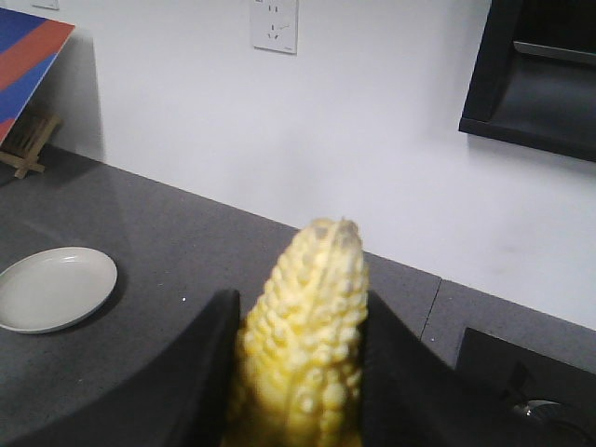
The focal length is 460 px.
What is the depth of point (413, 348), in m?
0.085
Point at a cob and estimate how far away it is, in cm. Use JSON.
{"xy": [294, 393], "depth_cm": 8.3}
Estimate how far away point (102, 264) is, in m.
0.826
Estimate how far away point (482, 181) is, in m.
0.754
